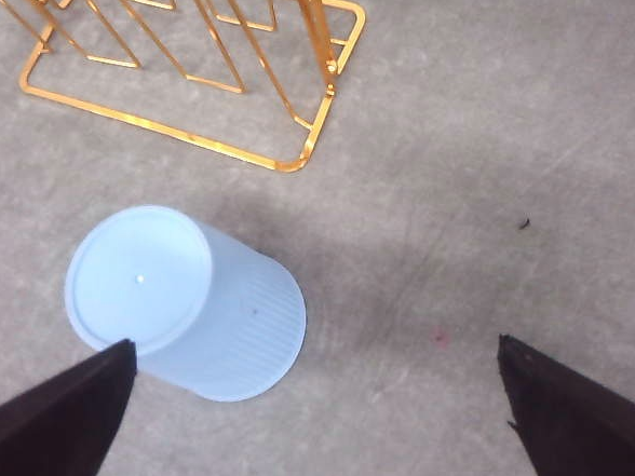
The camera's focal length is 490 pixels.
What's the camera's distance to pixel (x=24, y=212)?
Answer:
Its depth is about 0.321 metres.
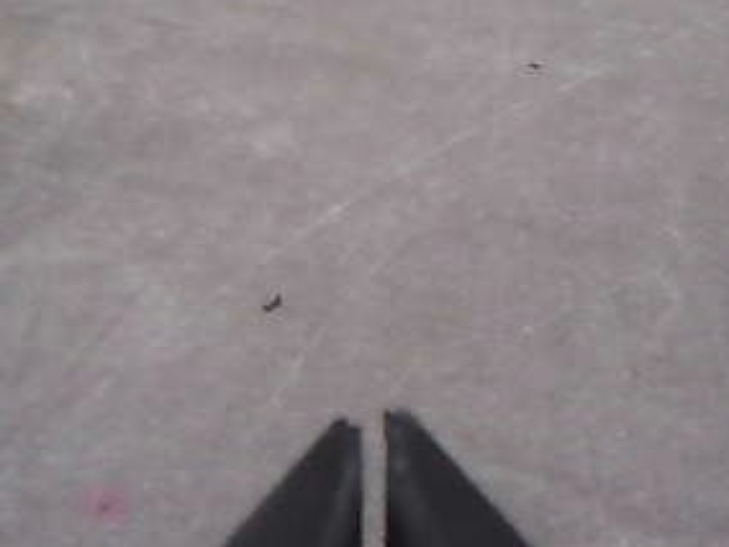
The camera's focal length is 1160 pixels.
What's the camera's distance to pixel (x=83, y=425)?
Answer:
Its depth is about 0.276 metres.
